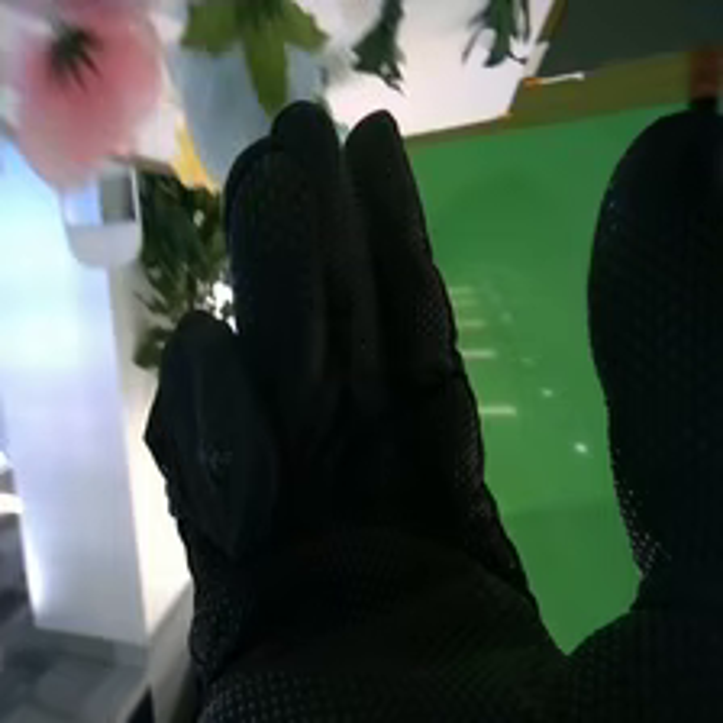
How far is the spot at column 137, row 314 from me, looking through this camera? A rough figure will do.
Roughly 9 feet from the viewpoint.
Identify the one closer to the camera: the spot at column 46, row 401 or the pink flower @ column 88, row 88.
The pink flower @ column 88, row 88 is closer to the camera.
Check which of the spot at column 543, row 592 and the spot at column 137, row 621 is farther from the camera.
I think the spot at column 137, row 621.
